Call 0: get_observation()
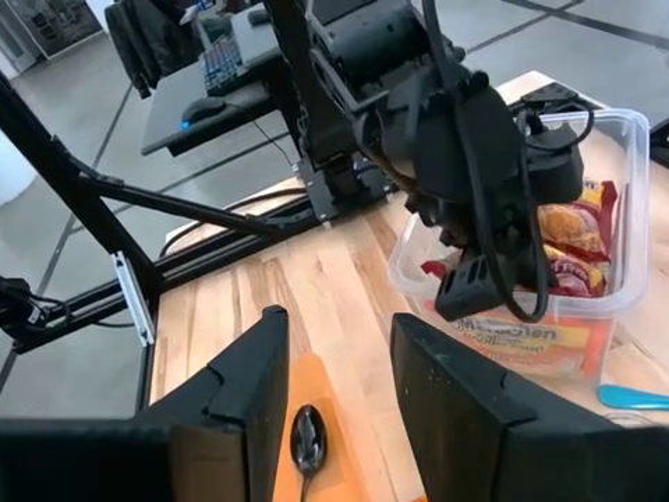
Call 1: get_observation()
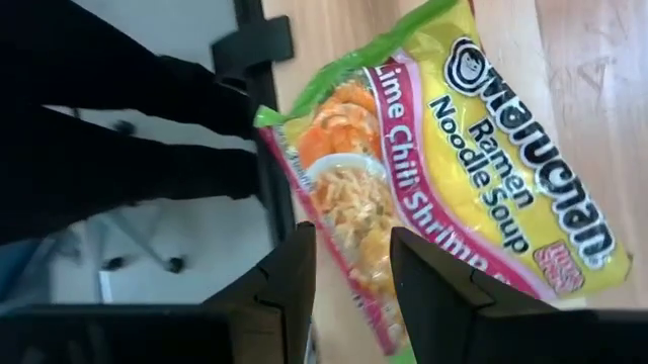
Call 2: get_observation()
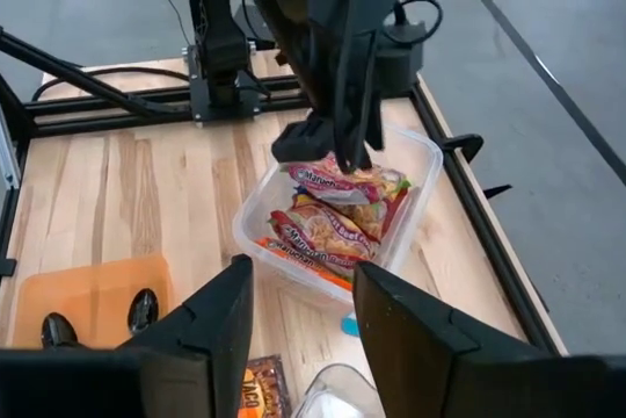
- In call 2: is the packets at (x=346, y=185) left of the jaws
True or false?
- False.
